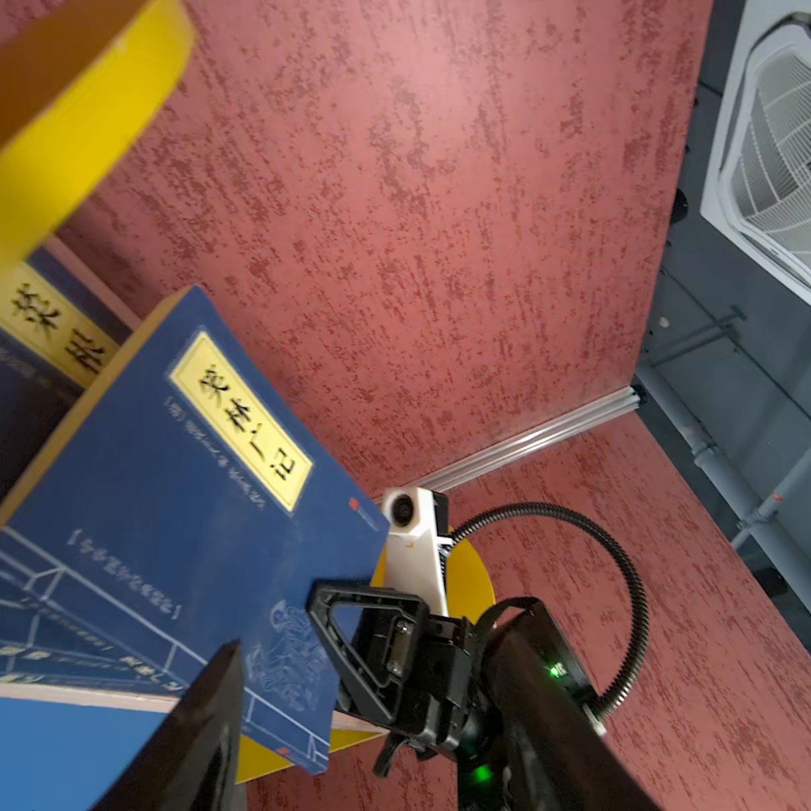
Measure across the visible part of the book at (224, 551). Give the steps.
Physical size ≈ 13.0 cm
Edges: (135, 673), (311, 435)
Apparent size = √((311 − 135)² + (673 − 435)²) = 296 px
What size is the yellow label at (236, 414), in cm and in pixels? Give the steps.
Physical size ≈ 9.0 cm
Edges: (185, 353), (301, 491)
Apparent size = √((301 − 185)² + (491 − 353)²) = 180 px
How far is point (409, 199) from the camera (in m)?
0.50
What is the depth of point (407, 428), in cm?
85.0
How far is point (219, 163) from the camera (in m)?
0.43
